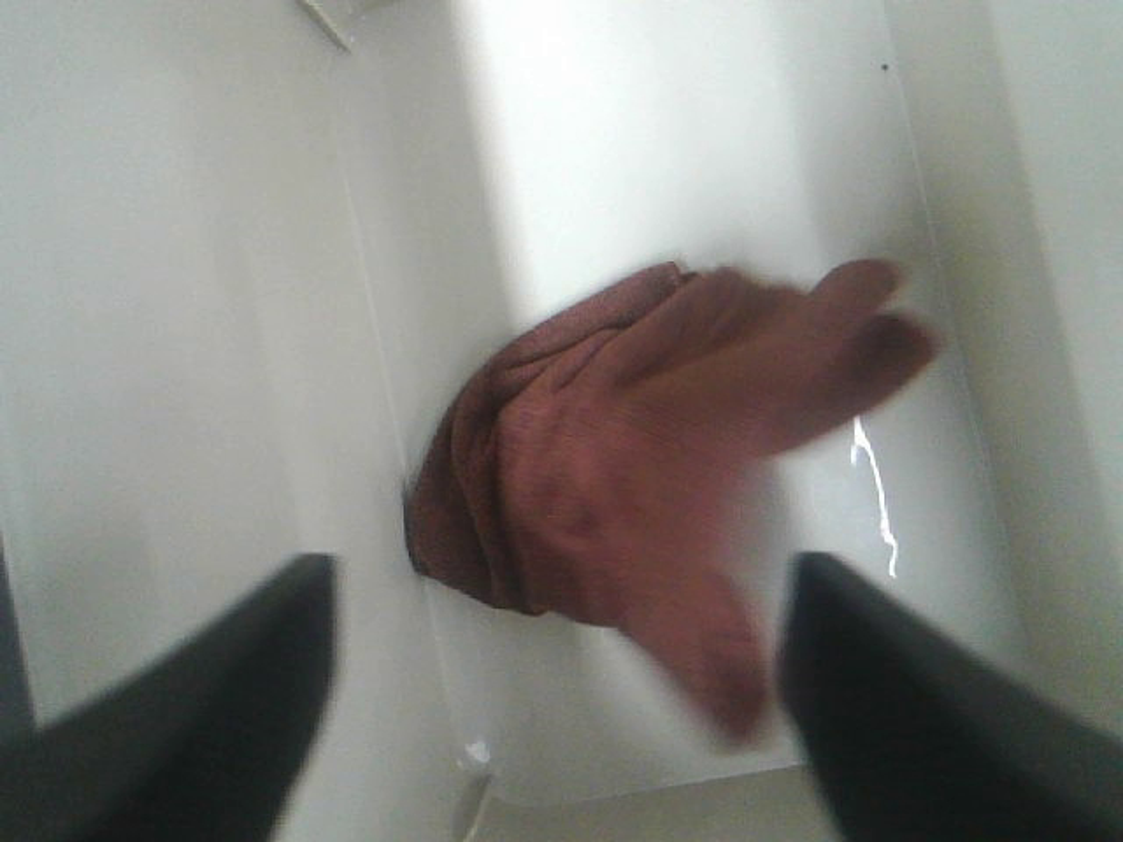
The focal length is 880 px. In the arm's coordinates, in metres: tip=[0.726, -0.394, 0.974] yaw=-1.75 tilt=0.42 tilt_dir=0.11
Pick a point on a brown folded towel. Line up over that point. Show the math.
Brown folded towel: at (597, 476)
Where the gripper would land: (617, 500)
Offset right in the image ≈ -0.007 m
Offset up in the image ≈ 0.009 m
Image right, in the arm's axes = (cos(yaw), sin(yaw)) = (cos(-1.75), sin(-1.75)) = (-0.178, -0.984)
Image up, in the arm's axes = (-sin(yaw), cos(yaw)) = (0.984, -0.178)
Move = offset right × image right + offset up × image up = -0.007 × (-0.178, -0.984) + 0.009 × (0.984, -0.178) = (0.010, 0.005) m
New position = tip + move = (0.726, -0.394) + (0.010, 0.005) = (0.736, -0.389) m
Length of the move = √(0.010² + 0.005²) = 0.011 m
Lined up before moving (within 0.02 m)? 0.011 < 0.02, so yes
